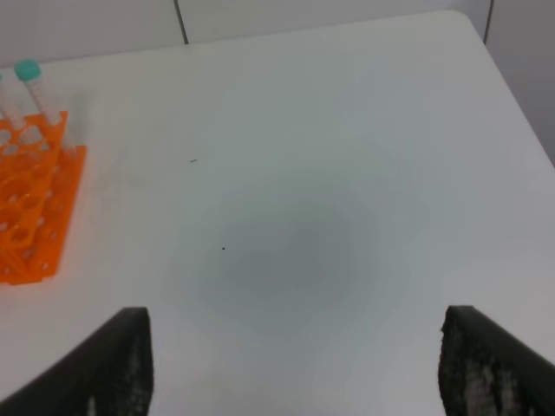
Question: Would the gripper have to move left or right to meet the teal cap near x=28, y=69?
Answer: left

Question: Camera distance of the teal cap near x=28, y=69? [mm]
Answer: 470 mm

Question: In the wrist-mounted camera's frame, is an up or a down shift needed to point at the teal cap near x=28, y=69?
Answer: up

